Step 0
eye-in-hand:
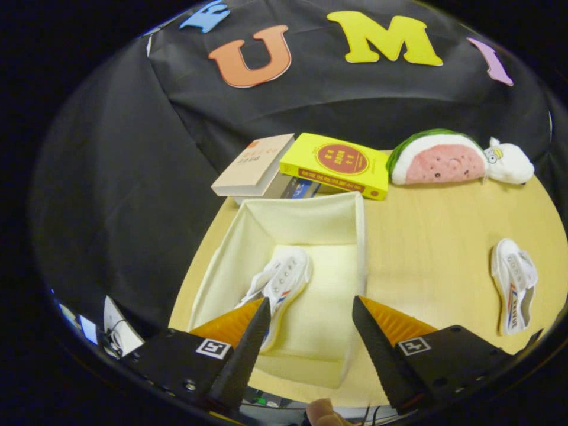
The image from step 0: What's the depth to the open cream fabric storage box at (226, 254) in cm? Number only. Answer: 27.7
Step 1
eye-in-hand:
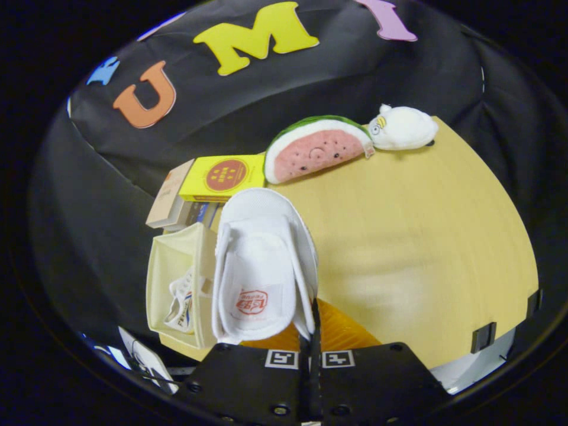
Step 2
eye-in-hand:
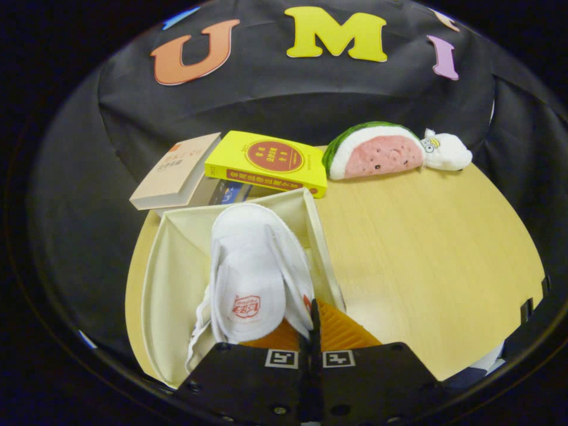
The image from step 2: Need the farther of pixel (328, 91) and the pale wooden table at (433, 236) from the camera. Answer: pixel (328, 91)
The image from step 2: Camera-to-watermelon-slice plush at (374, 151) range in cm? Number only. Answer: 37.9
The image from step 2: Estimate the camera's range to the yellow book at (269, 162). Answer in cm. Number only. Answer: 40.6
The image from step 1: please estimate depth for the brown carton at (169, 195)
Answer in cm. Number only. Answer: 57.7
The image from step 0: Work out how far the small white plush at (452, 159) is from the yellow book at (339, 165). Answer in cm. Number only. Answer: 29.2
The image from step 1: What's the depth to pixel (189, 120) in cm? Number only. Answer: 61.1
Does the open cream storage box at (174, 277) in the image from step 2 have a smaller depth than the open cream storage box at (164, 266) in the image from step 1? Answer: yep
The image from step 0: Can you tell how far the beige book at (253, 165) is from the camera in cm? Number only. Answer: 50.4
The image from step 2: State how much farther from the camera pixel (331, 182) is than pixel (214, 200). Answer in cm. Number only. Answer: 6.7
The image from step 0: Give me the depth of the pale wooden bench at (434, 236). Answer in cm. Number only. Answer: 29.2
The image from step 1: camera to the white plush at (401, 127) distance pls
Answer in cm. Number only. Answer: 35.9
